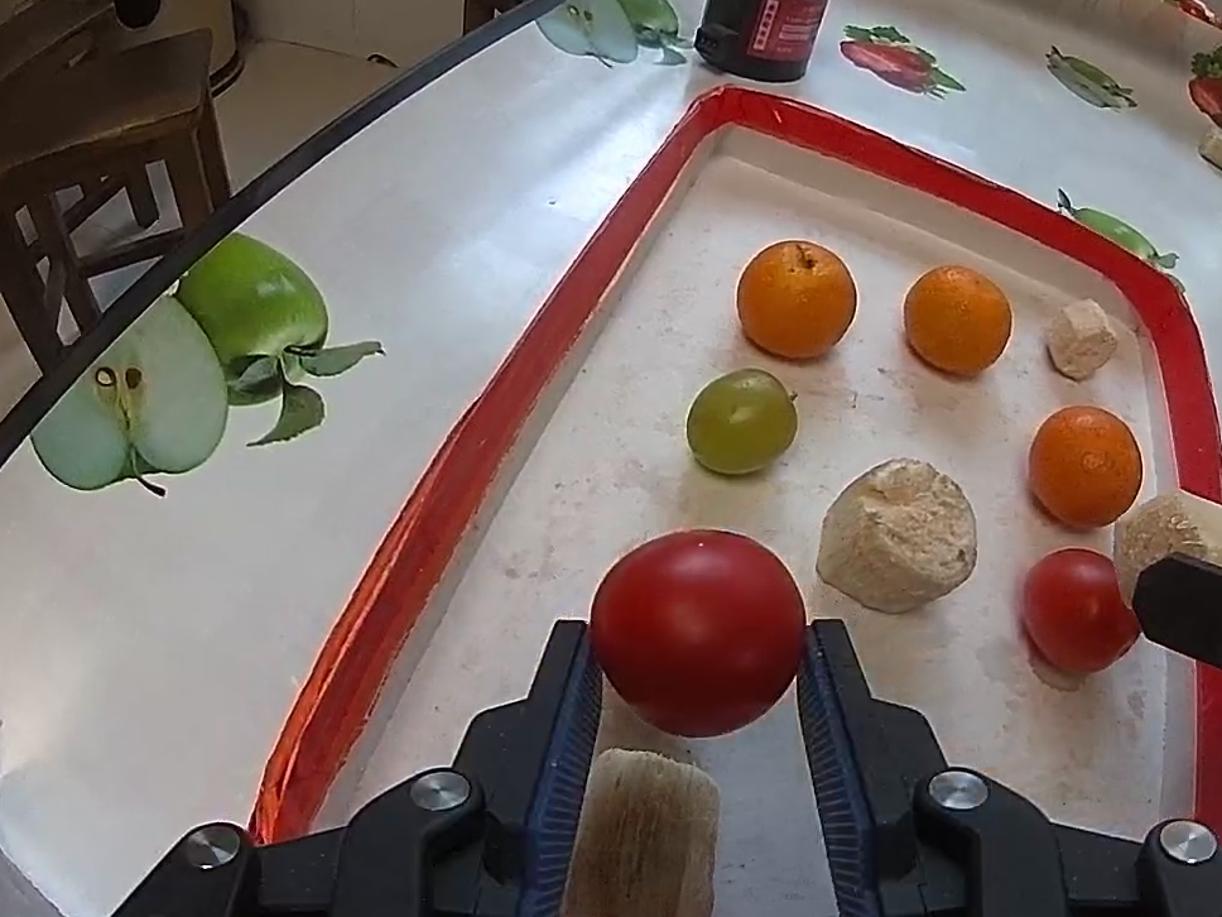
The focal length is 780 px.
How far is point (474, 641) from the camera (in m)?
0.16
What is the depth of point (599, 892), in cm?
11.5
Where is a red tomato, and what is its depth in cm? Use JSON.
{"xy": [696, 619], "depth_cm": 10.8}
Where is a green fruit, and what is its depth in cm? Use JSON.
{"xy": [745, 419], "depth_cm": 19.1}
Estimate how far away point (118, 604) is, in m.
0.14
